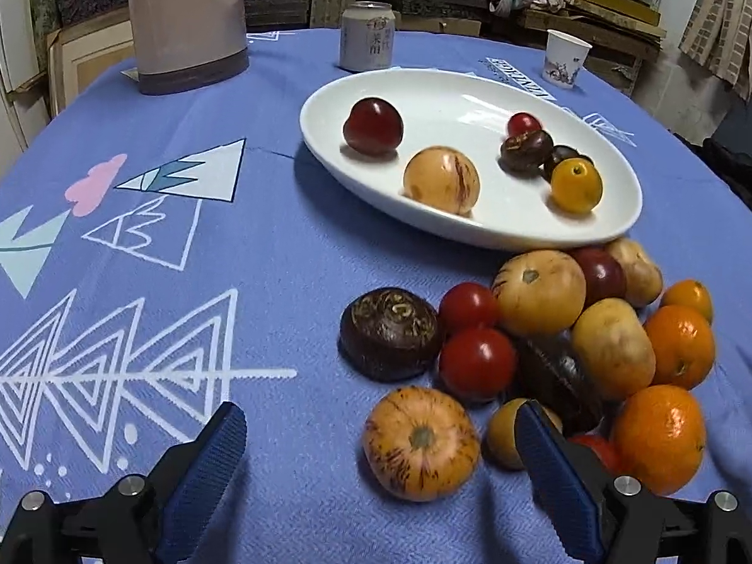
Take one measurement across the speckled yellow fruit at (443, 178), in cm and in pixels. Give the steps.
Physical size: about 4.3 cm
Edge pixels: (407, 163), (479, 193)
Size in pixels = sqrt((479 - 407)^2 + (193 - 163)^2) = 78 px
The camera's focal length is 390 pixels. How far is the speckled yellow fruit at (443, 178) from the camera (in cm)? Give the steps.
Distance = focal length * physical size / size in pixels = 390 * 4.3 / 78 = 21.5 cm
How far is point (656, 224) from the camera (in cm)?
26.8
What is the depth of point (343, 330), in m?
0.16
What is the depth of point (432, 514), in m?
0.13
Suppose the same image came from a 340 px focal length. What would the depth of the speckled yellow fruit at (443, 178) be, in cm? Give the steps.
Distance = focal length * physical size / size in pixels = 340 * 4.3 / 78 = 18.7 cm
